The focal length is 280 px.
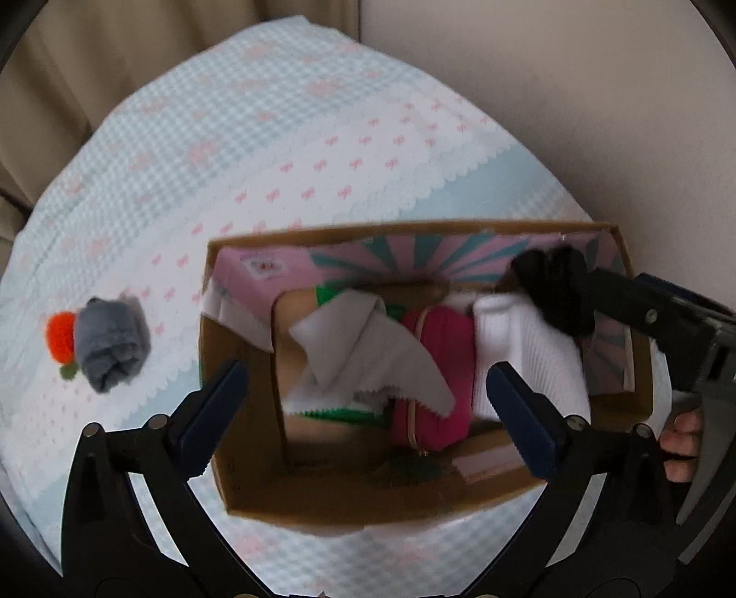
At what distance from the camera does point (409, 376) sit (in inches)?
6.57

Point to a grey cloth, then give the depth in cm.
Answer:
(368, 350), 17.6 cm

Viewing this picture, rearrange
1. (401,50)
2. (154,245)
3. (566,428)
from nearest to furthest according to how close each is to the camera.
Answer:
(566,428) → (154,245) → (401,50)

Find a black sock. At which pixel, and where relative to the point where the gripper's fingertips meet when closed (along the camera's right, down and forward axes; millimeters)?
(552, 295), offset (115, -27, 23)

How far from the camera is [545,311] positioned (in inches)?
6.33

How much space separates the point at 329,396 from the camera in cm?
17.2

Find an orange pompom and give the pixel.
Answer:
[62, 334]

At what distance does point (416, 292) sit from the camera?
0.220m

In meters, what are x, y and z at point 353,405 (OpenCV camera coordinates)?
(-0.011, 0.080, 0.174)

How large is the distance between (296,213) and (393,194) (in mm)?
94

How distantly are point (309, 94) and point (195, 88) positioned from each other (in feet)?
0.676

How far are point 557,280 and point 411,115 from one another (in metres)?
0.256

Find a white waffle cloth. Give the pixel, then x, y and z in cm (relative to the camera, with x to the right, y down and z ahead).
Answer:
[525, 350], at (9.9, 4.3, 16.0)

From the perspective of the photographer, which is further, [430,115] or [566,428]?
[430,115]

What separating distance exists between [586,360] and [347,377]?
20.4cm

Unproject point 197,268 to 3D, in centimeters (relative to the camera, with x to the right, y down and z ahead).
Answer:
(-16.8, -1.4, 23.9)

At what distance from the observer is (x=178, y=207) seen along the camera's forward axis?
262 mm

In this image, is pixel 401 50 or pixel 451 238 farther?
pixel 401 50

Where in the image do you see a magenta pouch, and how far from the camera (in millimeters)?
(442, 350), 173 millimeters

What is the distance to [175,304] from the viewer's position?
22.9cm

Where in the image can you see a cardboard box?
[239, 479]

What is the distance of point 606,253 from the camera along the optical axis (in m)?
0.152

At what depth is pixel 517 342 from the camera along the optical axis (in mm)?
163
